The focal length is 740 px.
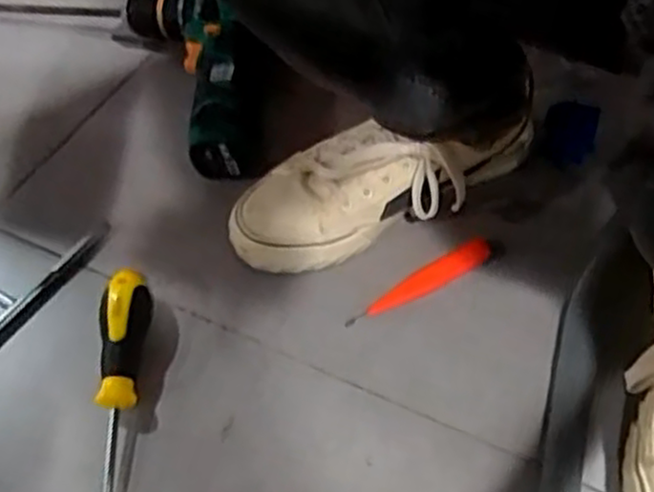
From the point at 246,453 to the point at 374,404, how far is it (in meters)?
0.094

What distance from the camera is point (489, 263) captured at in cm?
57.5

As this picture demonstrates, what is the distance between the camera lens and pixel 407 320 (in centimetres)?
56.1

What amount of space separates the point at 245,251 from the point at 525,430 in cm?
24.4

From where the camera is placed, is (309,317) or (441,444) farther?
(309,317)

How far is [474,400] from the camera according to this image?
0.519m

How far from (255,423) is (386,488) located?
0.101m

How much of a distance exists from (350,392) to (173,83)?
0.366 metres

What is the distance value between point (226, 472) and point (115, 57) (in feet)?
1.444

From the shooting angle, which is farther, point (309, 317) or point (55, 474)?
point (309, 317)

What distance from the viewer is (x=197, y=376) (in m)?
0.541

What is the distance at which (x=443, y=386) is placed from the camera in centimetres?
53.0

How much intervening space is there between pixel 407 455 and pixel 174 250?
250 millimetres

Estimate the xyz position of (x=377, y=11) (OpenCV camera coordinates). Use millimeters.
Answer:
(27, -119, 387)

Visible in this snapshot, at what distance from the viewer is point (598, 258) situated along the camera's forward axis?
1.792 ft

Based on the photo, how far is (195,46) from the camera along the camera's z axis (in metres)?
0.697

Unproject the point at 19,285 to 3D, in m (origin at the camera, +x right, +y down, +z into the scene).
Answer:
(-0.226, 0.030, 0.580)

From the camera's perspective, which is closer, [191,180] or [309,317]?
[309,317]

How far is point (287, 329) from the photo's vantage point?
1.813ft

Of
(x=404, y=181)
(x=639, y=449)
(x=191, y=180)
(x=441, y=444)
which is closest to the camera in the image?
(x=639, y=449)

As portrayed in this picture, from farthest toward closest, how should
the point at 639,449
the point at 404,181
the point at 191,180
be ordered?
the point at 191,180, the point at 404,181, the point at 639,449

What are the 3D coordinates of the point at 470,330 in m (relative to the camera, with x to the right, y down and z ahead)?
(0.109, 0.064, 0.552)

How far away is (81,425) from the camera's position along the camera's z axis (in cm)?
52.6
